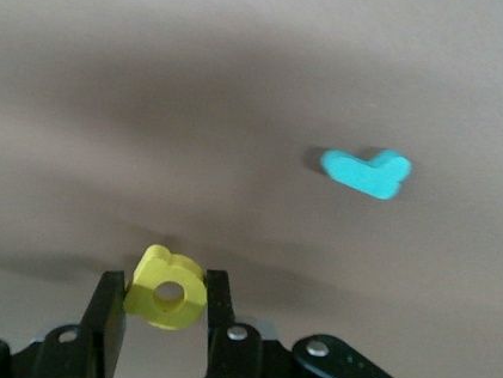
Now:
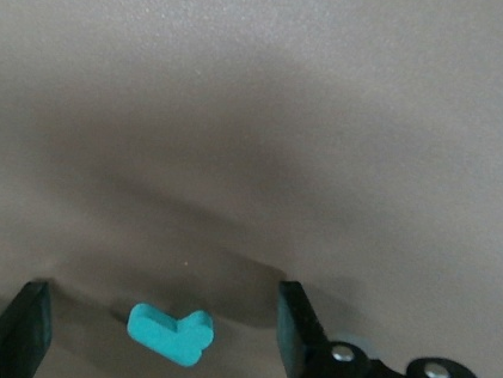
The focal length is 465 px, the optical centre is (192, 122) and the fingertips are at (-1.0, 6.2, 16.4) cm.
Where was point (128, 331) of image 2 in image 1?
[327, 174]
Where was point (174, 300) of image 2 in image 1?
[359, 143]
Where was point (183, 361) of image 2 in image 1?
[381, 195]
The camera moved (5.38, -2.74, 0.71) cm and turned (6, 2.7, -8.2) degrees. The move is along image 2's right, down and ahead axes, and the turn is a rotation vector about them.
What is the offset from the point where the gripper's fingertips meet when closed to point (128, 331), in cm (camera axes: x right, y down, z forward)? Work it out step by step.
In image 1: (327, 174)
Lens distortion: small
With the camera's turn undone = (327, 174) rotated by (-6, -2.7, 8.2) degrees = (294, 240)
Shift in x = 294 − 128 = 166 px
Pixels from centre = 294 − 192 = 102 px
Depth = (focal length × move right − pixels from centre × move ahead) / shift = (465 × 5.38 − 102 × 0.71) / 166 = (2501.7 − 72.42) / 166 = 2429.28 / 166 = 14.6 cm
Right of the camera = (x − centre x) × depth / focal length = (128 − 192) × 14.6 / 465 = -2.0 cm
Down from the camera = (y − centre y) × depth / focal length = (331 − 122) × 14.6 / 465 = 6.6 cm
Offset = (right, down, depth) − fingertips = (-2.0, 6.6, 14.6) − (-1.0, 6.2, 16.4) = (-1.0, 0.4, -1.8) cm
Between the fingers? yes
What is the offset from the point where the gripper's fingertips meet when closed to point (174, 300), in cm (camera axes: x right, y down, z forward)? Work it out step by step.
In image 1: (359, 143)
Lens distortion: small
With the camera's turn undone = (359, 143) rotated by (-6, -2.7, 8.2) degrees = (329, 213)
Shift in x = 329 − 174 = 155 px
Pixels from centre = 329 − 192 = 137 px
Depth = (focal length × move right − pixels from centre × move ahead) / shift = (465 × 5.38 − 137 × 0.71) / 155 = (2501.7 − 97.27) / 155 = 2404.43 / 155 = 15.5 cm
Right of the camera = (x − centre x) × depth / focal length = (174 − 192) × 15.5 / 465 = -0.6 cm
Down from the camera = (y − centre y) × depth / focal length = (300 − 122) × 15.5 / 465 = 5.9 cm
Offset = (right, down, depth) − fingertips = (-0.6, 5.9, 15.5) − (-1.0, 6.2, 16.4) = (0.4, -0.3, -0.9) cm
Between the fingers? yes
